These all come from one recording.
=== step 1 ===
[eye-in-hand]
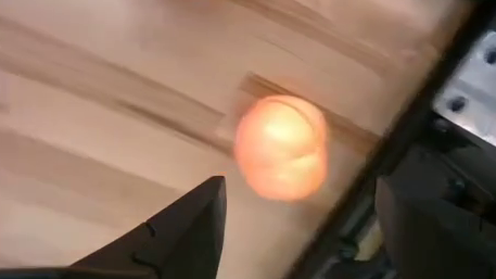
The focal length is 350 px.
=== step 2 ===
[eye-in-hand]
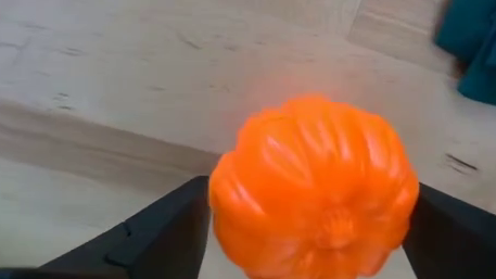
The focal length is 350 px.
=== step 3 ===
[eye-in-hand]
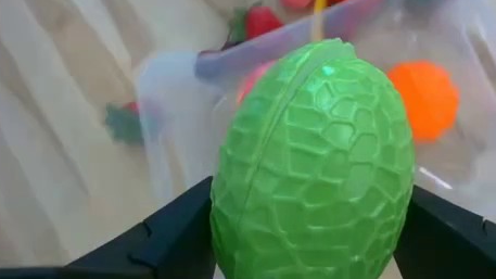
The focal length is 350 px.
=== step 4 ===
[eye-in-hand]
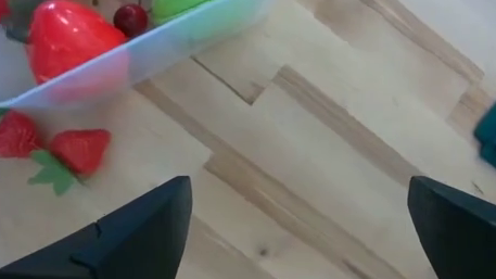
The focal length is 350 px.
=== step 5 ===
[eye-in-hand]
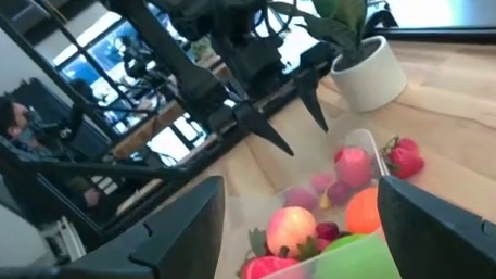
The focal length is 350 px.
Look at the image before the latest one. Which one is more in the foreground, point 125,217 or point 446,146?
point 125,217
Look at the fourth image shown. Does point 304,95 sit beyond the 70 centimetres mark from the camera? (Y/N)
N
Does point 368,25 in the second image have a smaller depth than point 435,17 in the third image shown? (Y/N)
Y
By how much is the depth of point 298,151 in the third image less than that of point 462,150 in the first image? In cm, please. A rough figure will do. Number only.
11
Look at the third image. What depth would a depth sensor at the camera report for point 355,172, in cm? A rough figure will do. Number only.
7
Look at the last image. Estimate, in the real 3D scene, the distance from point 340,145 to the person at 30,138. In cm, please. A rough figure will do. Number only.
175
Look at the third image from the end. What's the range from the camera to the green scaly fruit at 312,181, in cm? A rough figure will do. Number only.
7
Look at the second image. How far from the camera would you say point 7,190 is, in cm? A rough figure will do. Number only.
12
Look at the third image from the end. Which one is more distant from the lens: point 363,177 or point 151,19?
point 151,19
